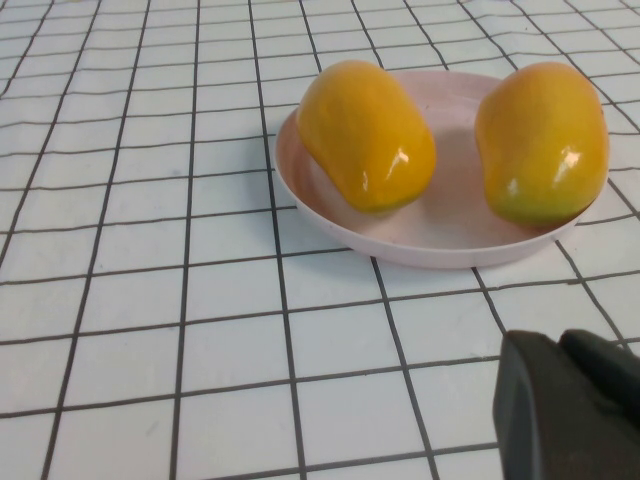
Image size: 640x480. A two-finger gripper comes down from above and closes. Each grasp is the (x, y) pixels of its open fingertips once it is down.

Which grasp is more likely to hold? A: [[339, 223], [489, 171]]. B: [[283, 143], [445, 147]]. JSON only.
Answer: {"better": "B", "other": "slips"}

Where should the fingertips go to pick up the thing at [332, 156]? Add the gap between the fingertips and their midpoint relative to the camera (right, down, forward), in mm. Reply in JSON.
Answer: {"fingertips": [[290, 163], [433, 120]], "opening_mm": 90, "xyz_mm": [27, -60, 337]}

